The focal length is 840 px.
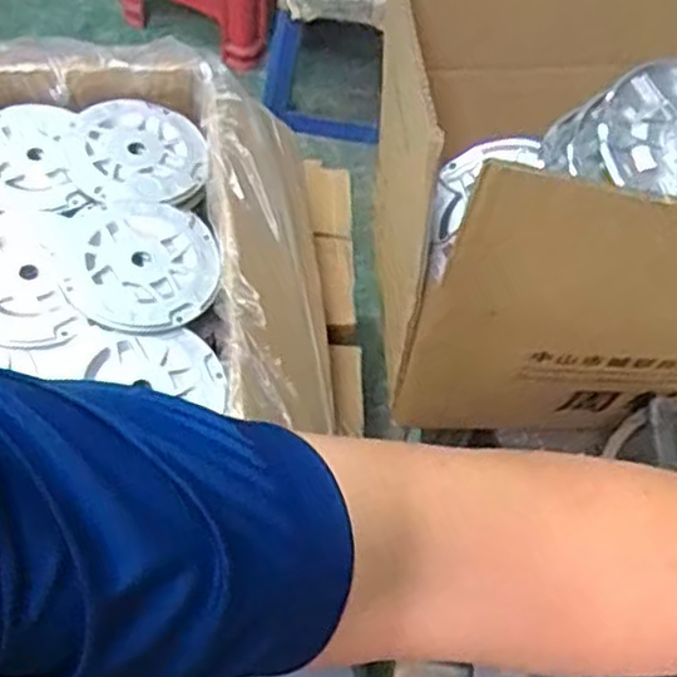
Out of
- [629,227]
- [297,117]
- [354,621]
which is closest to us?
[354,621]

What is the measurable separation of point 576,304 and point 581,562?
1.233 ft

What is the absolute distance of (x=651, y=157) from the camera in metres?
0.59

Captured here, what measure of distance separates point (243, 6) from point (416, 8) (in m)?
1.28

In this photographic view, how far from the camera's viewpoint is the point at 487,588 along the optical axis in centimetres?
28.8

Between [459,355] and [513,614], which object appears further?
[459,355]

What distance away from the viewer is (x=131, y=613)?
0.24 metres

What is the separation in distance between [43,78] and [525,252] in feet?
1.63

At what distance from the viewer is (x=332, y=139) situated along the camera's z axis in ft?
6.47

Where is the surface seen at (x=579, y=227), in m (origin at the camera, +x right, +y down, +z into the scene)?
(0.157, -0.071, 0.577)

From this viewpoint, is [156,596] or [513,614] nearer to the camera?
[156,596]

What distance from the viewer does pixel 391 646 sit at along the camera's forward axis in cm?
29.4

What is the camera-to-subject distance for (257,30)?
185.8 cm

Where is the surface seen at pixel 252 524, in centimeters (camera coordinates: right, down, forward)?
(-2.7, 5.8, 25.8)

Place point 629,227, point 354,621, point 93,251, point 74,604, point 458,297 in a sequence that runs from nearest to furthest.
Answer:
point 74,604 → point 354,621 → point 629,227 → point 458,297 → point 93,251

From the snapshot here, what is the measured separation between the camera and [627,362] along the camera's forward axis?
2.279 feet

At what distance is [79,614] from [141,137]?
0.65 meters

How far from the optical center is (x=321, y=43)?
1.83 metres

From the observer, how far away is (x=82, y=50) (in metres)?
0.85

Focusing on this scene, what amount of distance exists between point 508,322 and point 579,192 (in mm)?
142

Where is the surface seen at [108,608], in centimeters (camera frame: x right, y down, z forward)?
(-6.8, 7.9, 23.7)

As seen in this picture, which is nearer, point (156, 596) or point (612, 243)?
point (156, 596)

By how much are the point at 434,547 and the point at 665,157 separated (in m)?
0.41
